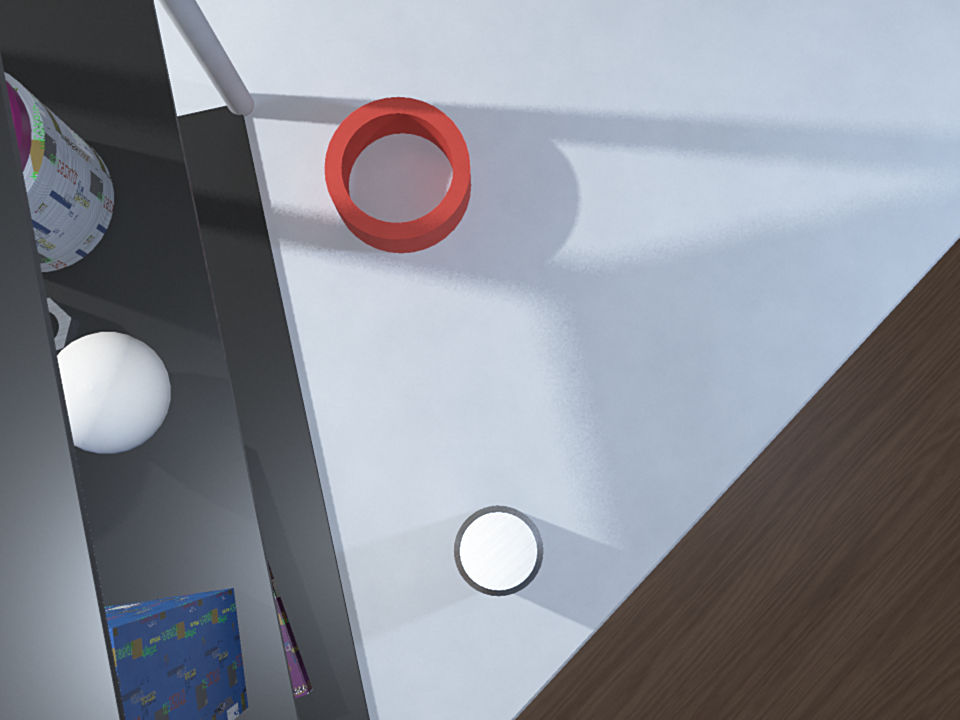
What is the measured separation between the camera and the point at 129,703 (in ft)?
1.371

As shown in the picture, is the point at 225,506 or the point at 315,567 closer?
the point at 225,506

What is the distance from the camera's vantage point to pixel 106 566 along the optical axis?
2.004 feet

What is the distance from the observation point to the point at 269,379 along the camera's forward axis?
886mm

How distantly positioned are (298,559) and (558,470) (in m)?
0.190

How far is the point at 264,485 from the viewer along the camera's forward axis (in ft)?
2.880

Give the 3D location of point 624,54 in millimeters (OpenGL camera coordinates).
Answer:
(104, 221, -917)

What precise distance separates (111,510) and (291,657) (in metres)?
0.269

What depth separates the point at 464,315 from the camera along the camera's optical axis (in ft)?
2.939

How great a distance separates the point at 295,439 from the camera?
0.881 m

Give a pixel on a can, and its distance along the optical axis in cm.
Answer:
(498,550), 74.5 cm

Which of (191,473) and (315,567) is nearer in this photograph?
(191,473)

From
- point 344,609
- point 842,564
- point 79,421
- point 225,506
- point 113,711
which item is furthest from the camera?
point 842,564

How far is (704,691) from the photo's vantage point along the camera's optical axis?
146.5cm

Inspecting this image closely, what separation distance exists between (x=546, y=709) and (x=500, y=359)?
2.305ft

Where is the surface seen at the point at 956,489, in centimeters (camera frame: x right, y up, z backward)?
(55.9, -15.2, -149.0)

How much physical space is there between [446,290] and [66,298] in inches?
12.88

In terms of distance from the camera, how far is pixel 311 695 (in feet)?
2.827
